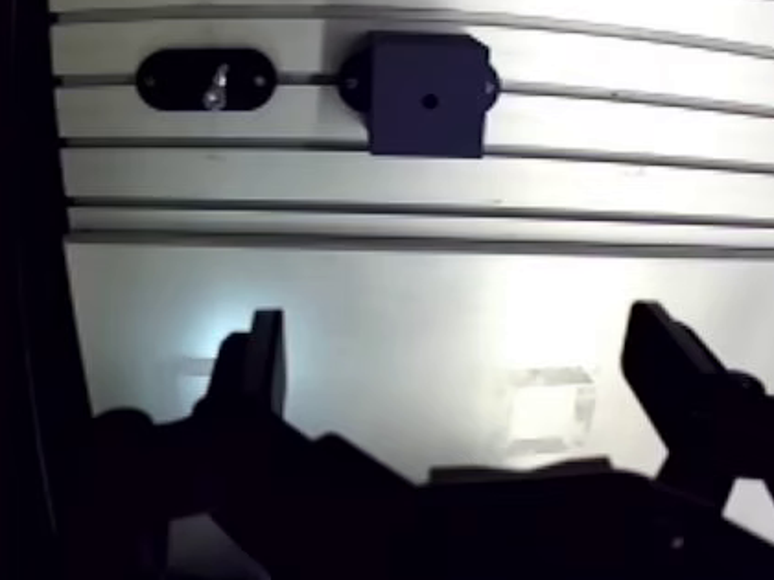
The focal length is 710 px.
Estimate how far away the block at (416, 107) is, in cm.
46.6
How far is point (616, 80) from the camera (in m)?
0.502
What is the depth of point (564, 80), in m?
0.504
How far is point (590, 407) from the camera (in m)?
0.606
